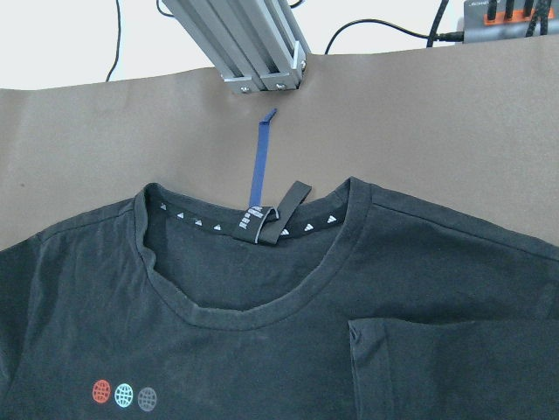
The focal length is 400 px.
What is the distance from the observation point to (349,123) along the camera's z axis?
1.071 feet

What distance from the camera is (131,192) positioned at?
38.3 centimetres

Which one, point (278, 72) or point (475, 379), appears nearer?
point (475, 379)

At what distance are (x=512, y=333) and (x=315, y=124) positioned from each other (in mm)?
205

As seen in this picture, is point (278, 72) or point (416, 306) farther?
point (278, 72)

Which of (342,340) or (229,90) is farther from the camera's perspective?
(229,90)

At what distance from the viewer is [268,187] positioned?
33.6 cm

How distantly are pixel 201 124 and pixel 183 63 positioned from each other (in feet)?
0.704

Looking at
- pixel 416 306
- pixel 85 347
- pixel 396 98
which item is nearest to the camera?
pixel 416 306

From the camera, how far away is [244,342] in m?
0.305

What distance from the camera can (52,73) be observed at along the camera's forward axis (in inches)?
24.49

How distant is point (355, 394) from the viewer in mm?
271

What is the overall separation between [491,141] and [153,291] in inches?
11.33

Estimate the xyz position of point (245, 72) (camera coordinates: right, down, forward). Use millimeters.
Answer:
(-29, -112, 332)

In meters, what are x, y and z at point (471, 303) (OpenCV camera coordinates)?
(0.124, 0.061, 0.263)

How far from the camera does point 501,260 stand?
0.860 feet

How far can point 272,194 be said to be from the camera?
13.12 inches

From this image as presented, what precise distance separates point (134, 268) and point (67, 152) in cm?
16.2

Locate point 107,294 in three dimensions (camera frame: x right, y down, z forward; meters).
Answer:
(-0.153, 0.076, 0.358)

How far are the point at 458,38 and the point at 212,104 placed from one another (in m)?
0.248

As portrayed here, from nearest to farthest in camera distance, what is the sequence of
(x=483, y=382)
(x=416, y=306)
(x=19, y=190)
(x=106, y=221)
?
(x=483, y=382), (x=416, y=306), (x=106, y=221), (x=19, y=190)

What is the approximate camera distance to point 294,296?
300mm

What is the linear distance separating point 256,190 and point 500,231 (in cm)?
18.4
